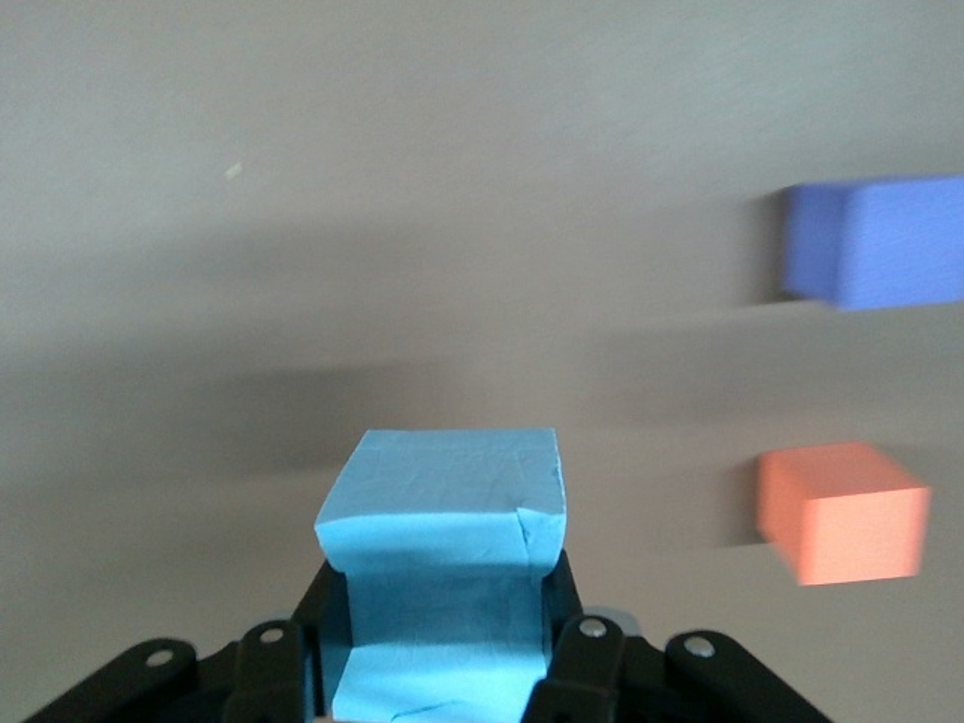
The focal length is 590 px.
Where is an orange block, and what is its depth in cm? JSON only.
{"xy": [841, 512], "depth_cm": 32.6}
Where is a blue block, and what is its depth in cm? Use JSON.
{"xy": [445, 520], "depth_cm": 13.0}
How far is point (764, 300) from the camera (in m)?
0.343
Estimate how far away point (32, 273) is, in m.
0.335
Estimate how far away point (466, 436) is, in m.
0.175
